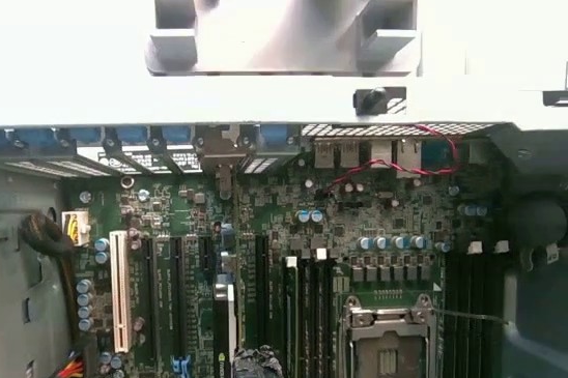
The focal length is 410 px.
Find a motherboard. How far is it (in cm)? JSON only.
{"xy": [306, 265], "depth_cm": 29.5}
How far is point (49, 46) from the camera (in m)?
0.295
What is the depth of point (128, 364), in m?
0.303
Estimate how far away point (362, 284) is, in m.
0.306
